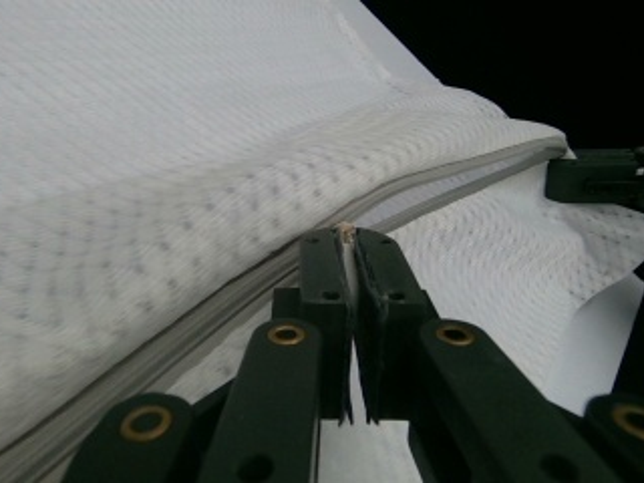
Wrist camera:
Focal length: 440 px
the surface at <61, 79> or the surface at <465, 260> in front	The surface at <61, 79>
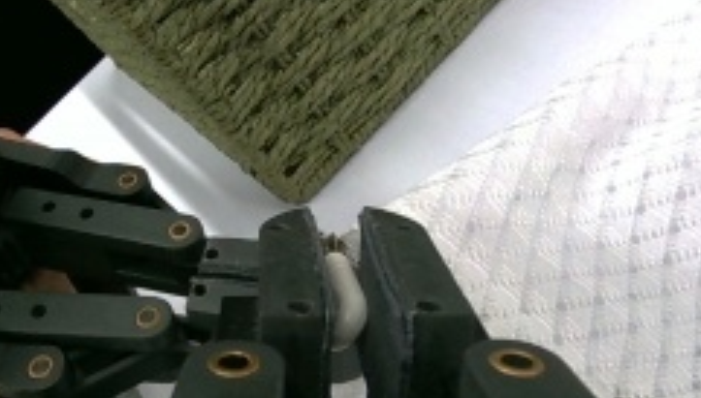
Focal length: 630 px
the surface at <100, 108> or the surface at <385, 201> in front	The surface at <385, 201>
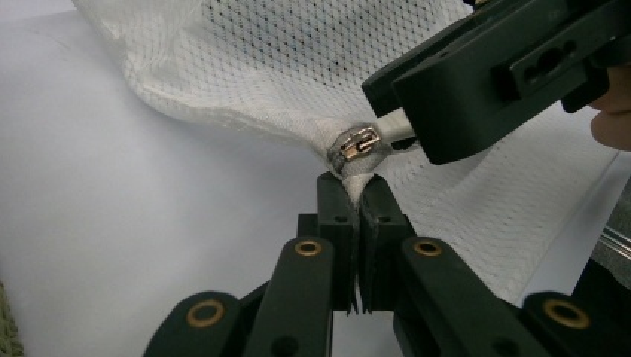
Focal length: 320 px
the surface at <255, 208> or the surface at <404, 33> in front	The surface at <255, 208>
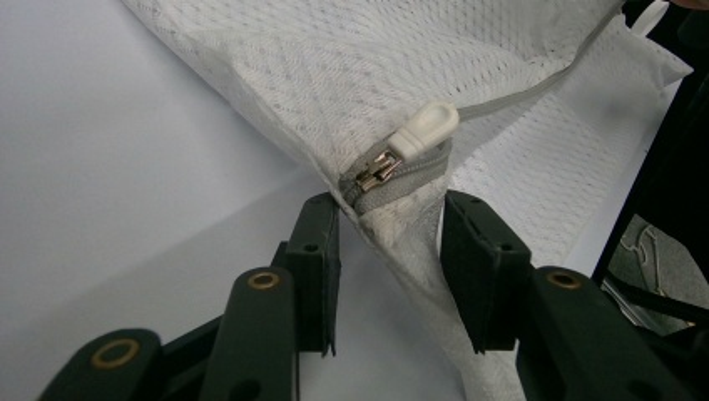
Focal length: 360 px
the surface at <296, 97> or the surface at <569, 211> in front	The surface at <296, 97>
